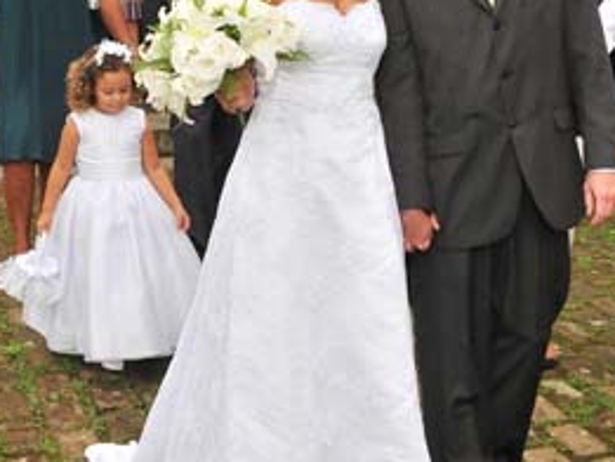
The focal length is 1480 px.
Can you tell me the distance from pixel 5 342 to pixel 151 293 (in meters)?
0.81

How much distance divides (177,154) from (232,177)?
90.9 inches

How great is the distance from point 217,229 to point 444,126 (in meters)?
0.73

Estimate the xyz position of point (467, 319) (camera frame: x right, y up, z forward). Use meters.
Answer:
(0.47, -0.26, 4.28)

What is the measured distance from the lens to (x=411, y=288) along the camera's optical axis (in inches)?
173

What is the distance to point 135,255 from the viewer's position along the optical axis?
6.27 m

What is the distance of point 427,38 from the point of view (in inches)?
166

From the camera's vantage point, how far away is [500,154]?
4.21 meters

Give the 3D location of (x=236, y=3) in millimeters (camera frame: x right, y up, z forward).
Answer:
(-191, 619, 4033)

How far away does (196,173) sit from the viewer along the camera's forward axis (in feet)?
21.2

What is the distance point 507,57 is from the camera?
418 cm

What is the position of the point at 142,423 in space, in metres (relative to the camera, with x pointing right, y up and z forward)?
(-0.60, -0.71, 5.61)

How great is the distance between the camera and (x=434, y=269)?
4288 millimetres

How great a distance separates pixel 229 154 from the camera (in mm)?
6380

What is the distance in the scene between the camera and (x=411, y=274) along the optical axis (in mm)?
4375

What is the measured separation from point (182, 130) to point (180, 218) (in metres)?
0.40
